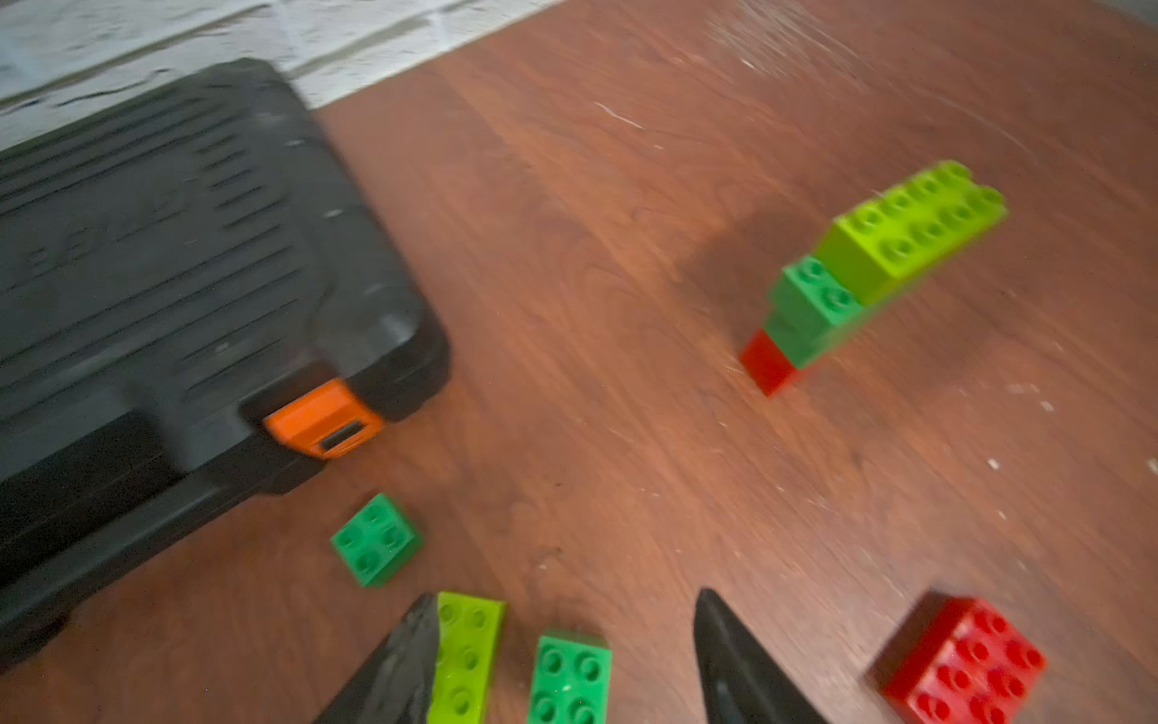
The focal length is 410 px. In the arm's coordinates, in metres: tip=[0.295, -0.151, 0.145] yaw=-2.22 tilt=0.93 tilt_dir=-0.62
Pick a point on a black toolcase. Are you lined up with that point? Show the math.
Black toolcase: at (187, 281)
Spot straight below the gripper: (579, 593)
Error right in the image: about -0.207 m
Error up in the image: about 0.140 m
Image right, in the arm's axes = (cos(yaw), sin(yaw)) = (cos(-2.22), sin(-2.22)) = (-0.605, -0.797)
Image up, in the arm's axes = (-sin(yaw), cos(yaw)) = (0.797, -0.605)
Move = error right * image right + error up * image up = -0.207 * (-0.605, -0.797) + 0.140 * (0.797, -0.605) = (0.237, 0.080) m
New position = tip + move = (0.295, -0.151) + (0.237, 0.080) = (0.532, -0.071) m
Distance to move = sqrt(0.237^2 + 0.080^2) = 0.250 m
Lined up (within 0.02 m)? 0.250 >= 0.02, so no
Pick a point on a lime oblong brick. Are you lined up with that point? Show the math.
Lime oblong brick: at (467, 659)
Spot straight below the gripper: (579, 593)
Error right in the image: about -0.053 m
Error up in the image: about -0.026 m
Image right, in the arm's axes = (cos(yaw), sin(yaw)) = (cos(-2.22), sin(-2.22)) = (-0.605, -0.797)
Image up, in the arm's axes = (-sin(yaw), cos(yaw)) = (0.797, -0.605)
Move = error right * image right + error up * image up = -0.053 * (-0.605, -0.797) + (-0.026) * (0.797, -0.605) = (0.011, 0.058) m
New position = tip + move = (0.295, -0.151) + (0.011, 0.058) = (0.306, -0.093) m
Distance to move = sqrt(0.011^2 + 0.058^2) = 0.059 m
Lined up (within 0.02 m)? 0.059 >= 0.02, so no
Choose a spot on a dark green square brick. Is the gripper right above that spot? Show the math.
Dark green square brick: at (569, 677)
Spot straight below the gripper: (579, 593)
Error right in the image: about -0.004 m
Error up in the image: about -0.029 m
Image right, in the arm's axes = (cos(yaw), sin(yaw)) = (cos(-2.22), sin(-2.22)) = (-0.605, -0.797)
Image up, in the arm's axes = (-sin(yaw), cos(yaw)) = (0.797, -0.605)
Move = error right * image right + error up * image up = -0.004 * (-0.605, -0.797) + (-0.029) * (0.797, -0.605) = (-0.021, 0.021) m
New position = tip + move = (0.295, -0.151) + (-0.021, 0.021) = (0.274, -0.130) m
Distance to move = sqrt((-0.021)^2 + 0.021^2) = 0.030 m
Lined up (within 0.02 m)? 0.030 >= 0.02, so no
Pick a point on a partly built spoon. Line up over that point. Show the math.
Partly built spoon: at (878, 263)
Spot straight below the gripper: (579, 593)
Error right in the image: about 0.122 m
Error up in the image: about 0.111 m
Image right, in the arm's axes = (cos(yaw), sin(yaw)) = (cos(-2.22), sin(-2.22)) = (-0.605, -0.797)
Image up, in the arm's axes = (-sin(yaw), cos(yaw)) = (0.797, -0.605)
Move = error right * image right + error up * image up = 0.122 * (-0.605, -0.797) + 0.111 * (0.797, -0.605) = (0.015, -0.164) m
New position = tip + move = (0.295, -0.151) + (0.015, -0.164) = (0.310, -0.315) m
Distance to move = sqrt(0.015^2 + (-0.164)^2) = 0.165 m
Lined up before the move (within 0.02 m)? 0.165 >= 0.02, so no
